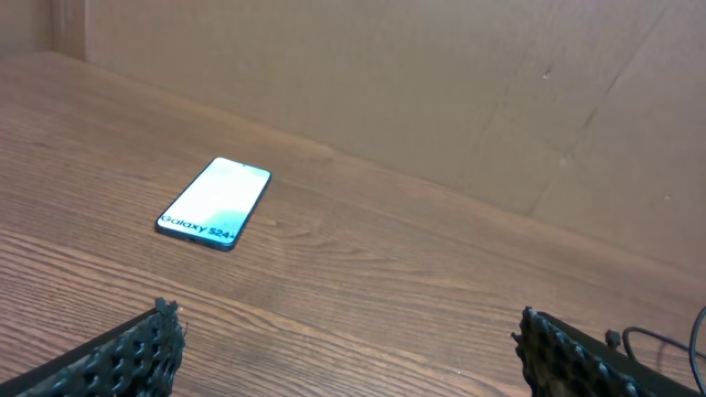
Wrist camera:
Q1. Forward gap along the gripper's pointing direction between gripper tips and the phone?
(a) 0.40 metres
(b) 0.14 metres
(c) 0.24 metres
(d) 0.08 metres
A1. (c) 0.24 metres

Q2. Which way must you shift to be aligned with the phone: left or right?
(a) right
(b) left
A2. (b) left

